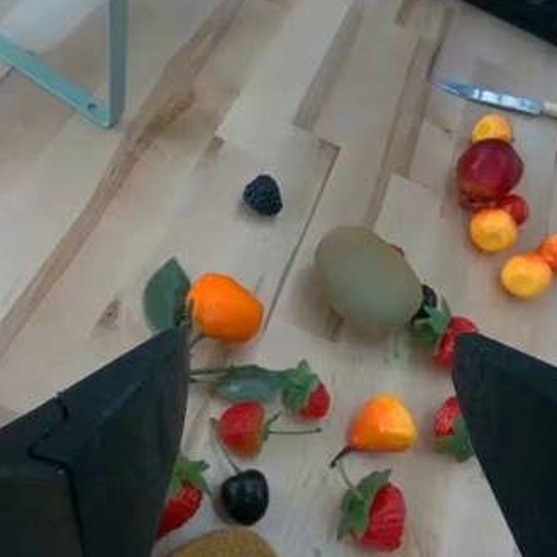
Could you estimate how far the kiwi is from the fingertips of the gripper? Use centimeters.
21.4 centimetres.
